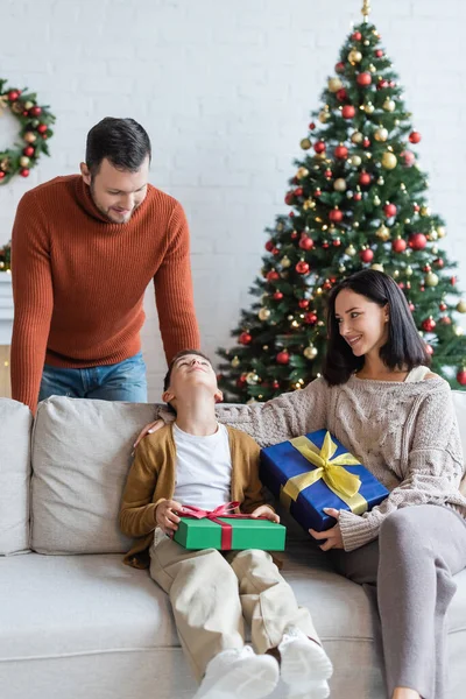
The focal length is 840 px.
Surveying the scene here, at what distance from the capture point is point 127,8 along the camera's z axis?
13.8 feet

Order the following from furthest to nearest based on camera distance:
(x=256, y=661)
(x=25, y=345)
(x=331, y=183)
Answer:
(x=331, y=183), (x=25, y=345), (x=256, y=661)

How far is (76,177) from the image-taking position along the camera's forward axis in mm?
2506

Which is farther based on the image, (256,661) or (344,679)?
(344,679)

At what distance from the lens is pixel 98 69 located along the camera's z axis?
421cm

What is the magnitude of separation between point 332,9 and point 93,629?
11.8 feet

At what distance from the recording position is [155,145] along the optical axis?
4305 mm

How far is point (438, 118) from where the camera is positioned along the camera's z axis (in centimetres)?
454

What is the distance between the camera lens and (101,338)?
263cm

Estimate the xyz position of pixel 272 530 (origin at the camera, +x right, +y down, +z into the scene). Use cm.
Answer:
(9, 44, 204)

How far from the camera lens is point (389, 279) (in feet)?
8.17

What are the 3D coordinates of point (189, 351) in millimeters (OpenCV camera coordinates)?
(-126, 5, 2439)

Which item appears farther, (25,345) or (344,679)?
(25,345)

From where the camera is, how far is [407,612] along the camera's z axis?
1820 millimetres

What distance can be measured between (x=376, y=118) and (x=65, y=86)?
1.58 meters

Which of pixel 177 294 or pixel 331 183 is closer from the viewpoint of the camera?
pixel 177 294

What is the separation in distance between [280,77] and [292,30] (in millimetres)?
246

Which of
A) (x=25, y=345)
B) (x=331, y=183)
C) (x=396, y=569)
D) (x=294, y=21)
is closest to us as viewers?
(x=396, y=569)

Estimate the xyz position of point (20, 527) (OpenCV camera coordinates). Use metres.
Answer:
(-0.57, 0.48, 2.27)

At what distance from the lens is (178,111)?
4.31 m

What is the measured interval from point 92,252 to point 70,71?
2093 millimetres

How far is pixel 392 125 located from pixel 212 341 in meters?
1.44

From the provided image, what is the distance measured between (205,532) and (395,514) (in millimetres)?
452
